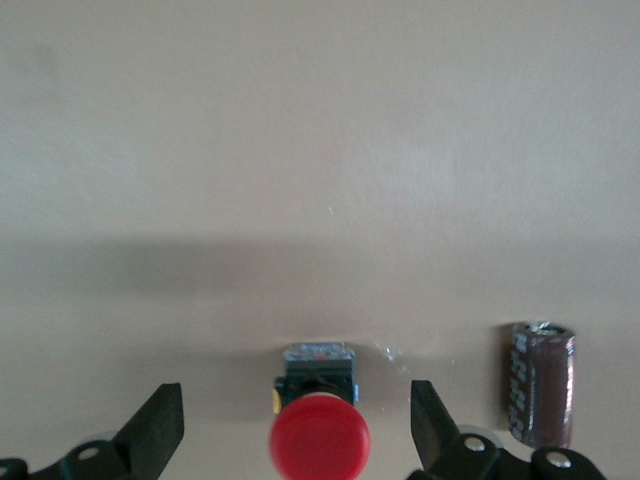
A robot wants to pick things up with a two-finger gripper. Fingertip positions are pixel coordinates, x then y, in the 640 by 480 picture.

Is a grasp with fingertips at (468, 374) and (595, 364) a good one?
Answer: Yes

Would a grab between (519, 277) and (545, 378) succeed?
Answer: No

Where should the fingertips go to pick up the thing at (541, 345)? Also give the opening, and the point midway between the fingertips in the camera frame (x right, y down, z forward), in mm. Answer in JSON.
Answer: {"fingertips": [[467, 370], [593, 383]], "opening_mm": 72, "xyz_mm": [114, 73, 212]}

